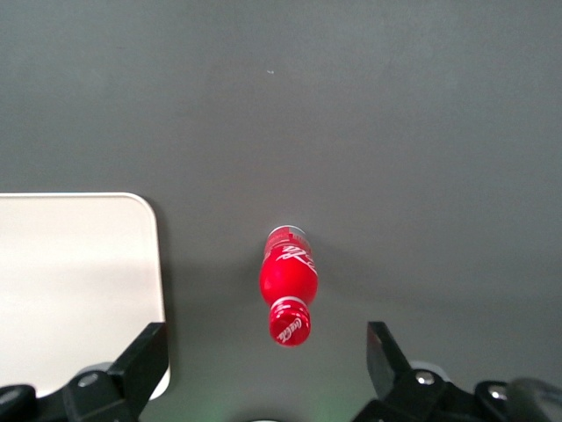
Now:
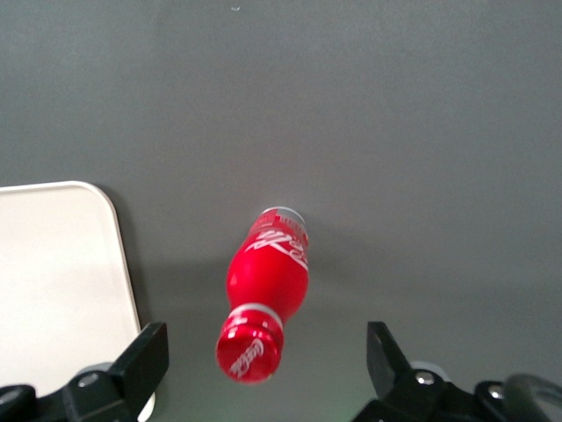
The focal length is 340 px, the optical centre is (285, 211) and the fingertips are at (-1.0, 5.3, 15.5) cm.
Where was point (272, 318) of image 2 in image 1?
[303, 306]
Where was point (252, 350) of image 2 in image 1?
[294, 324]
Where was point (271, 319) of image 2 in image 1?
[303, 306]
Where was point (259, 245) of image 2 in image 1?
[286, 257]
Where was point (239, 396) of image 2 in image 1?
[241, 377]
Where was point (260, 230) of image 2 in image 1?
[281, 245]
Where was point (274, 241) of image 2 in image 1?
[296, 254]
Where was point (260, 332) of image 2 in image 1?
[298, 314]
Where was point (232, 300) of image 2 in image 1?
[267, 296]
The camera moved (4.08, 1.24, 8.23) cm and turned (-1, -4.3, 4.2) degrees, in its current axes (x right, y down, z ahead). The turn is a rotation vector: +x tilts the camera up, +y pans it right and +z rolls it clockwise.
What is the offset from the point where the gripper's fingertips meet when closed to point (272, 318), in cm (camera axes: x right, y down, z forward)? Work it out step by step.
In image 1: (303, 306)
Lens distortion: small
Corrected for the turn = (303, 306) rotated by (1, 4.3, -4.2) degrees = (335, 298)
Shift in x = 335 - 272 = 63 px
Pixels from centre = 335 - 285 = 50 px
Depth = (focal length × move right - pixels from centre × move ahead) / shift = (340 × 4.08 - 50 × 8.23) / 63 = (1387.2 - 411.5) / 63 = 975.7 / 63 = 15.5 cm
Right of the camera = (x - centre x) × depth / focal length = (272 - 285) × 15.5 / 340 = -0.6 cm
Down from the camera = (y - centre y) × depth / focal length = (318 - 211) × 15.5 / 340 = 4.9 cm
From the fingertips = (right, down, depth) - fingertips = (-0.6, 4.9, 15.5) - (-1.0, 5.3, 15.5) = (0.4, -0.4, 0.0) cm
Between the fingers? yes
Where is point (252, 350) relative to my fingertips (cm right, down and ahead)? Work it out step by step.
In image 1: (294, 324)
Lens distortion: small
Corrected for the turn = (294, 324) rotated by (1, 4.3, -4.2) degrees = (328, 316)
Shift in x = 328 - 252 = 76 px
Pixels from centre = 328 - 285 = 43 px
Depth = (focal length × move right - pixels from centre × move ahead) / shift = (340 × 4.08 - 43 × 8.23) / 76 = (1387.2 - 353.89) / 76 = 1033.31 / 76 = 13.6 cm
Right of the camera = (x - centre x) × depth / focal length = (252 - 285) × 13.6 / 340 = -1.3 cm
Down from the camera = (y - centre y) × depth / focal length = (350 - 211) × 13.6 / 340 = 5.6 cm
From the fingertips = (right, down, depth) - fingertips = (-1.3, 5.6, 13.6) - (-1.0, 5.3, 15.5) = (-0.3, 0.3, -1.9) cm
Between the fingers? yes
